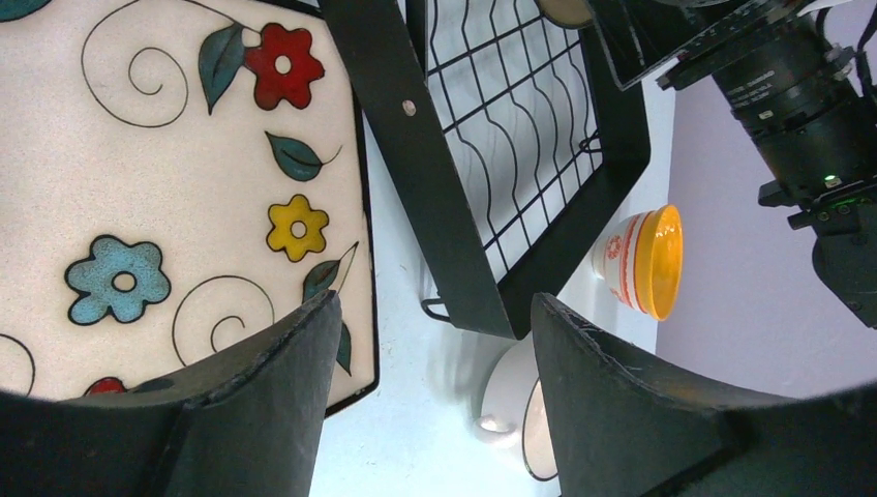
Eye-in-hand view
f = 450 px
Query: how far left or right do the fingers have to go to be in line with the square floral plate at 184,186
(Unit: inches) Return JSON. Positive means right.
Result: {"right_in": -4.3}
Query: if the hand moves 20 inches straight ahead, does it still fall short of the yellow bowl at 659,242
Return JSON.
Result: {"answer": false}
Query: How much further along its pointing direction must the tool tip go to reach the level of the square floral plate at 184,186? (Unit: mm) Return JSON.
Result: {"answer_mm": 63}
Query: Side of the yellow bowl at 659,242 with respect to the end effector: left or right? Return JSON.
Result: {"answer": "right"}
